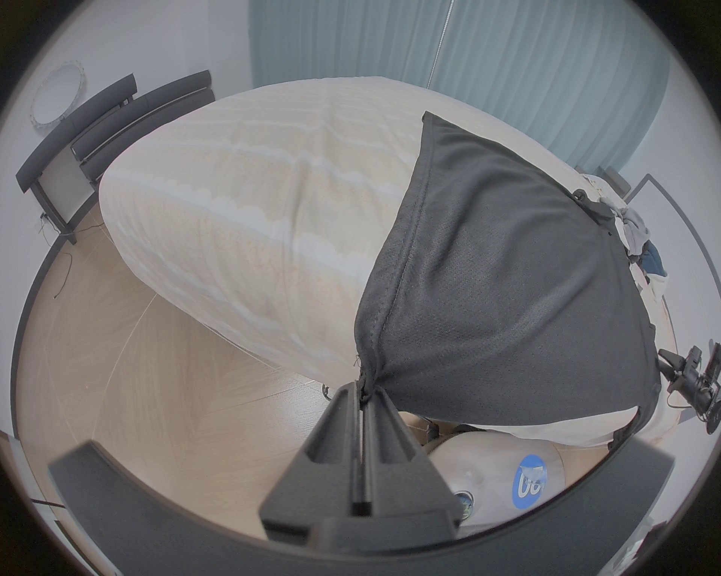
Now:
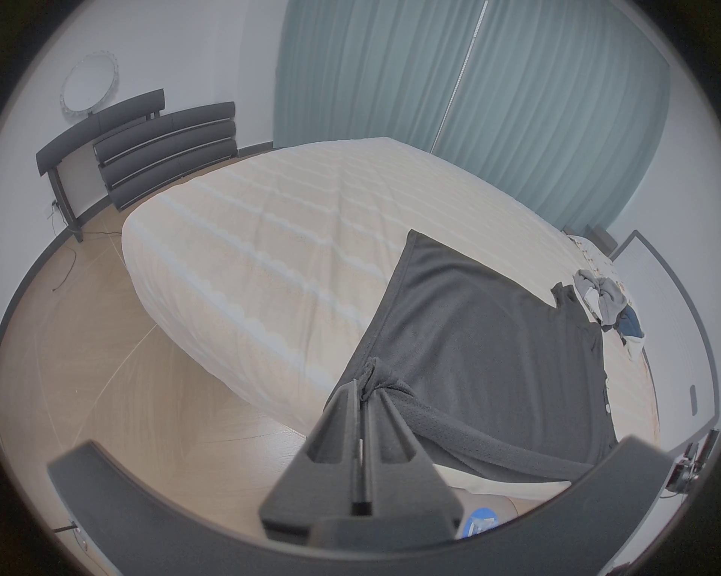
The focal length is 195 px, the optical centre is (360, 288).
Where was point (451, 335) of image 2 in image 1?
[495, 210]
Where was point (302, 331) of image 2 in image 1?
[288, 198]
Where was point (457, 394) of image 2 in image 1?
[524, 277]
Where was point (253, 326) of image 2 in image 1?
[221, 205]
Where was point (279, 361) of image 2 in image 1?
[253, 239]
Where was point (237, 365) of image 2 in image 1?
[203, 270]
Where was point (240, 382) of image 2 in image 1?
[217, 304]
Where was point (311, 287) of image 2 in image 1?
[301, 159]
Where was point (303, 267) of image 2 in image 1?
[290, 146]
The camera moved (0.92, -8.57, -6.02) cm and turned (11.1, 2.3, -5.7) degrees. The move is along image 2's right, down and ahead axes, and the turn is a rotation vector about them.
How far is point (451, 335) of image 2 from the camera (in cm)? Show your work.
Same point in image 1: (495, 210)
Lens distortion: too large to triangulate
Depth ≈ 22.2 cm
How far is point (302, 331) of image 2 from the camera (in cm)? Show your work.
Same point in image 1: (288, 198)
Lens distortion: too large to triangulate
Depth ≈ 19.0 cm
